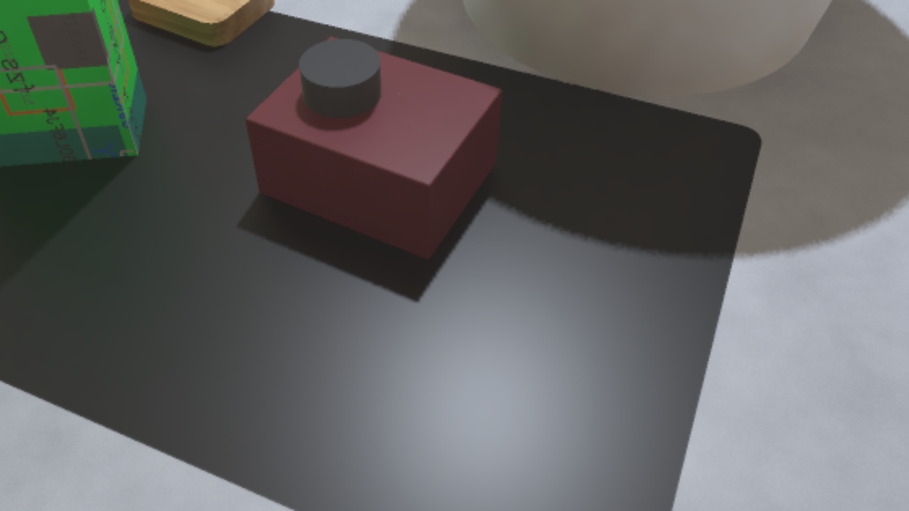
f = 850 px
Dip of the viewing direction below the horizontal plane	48°
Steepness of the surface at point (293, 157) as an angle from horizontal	90°
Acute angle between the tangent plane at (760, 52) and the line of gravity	9°
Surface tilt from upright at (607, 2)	8°
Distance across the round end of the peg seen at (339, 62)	3.6 centimetres
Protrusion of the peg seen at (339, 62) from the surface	1.7 centimetres
